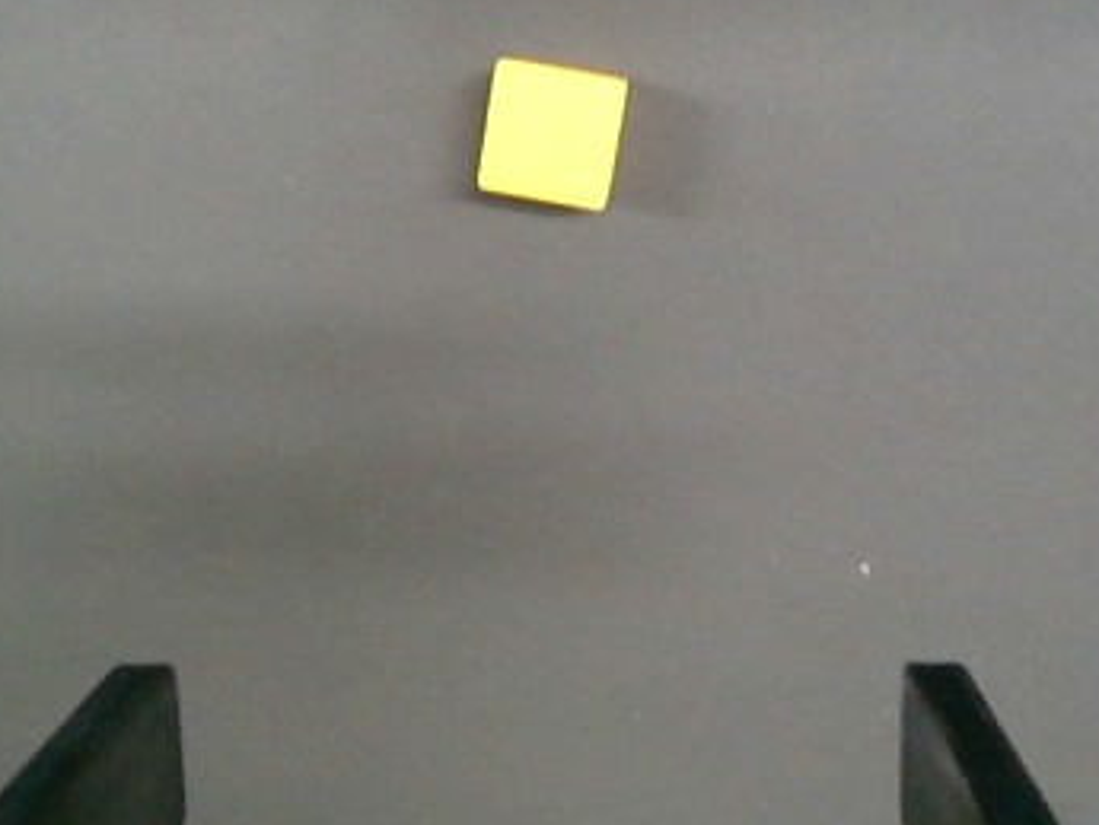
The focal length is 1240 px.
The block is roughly 5 cm across.
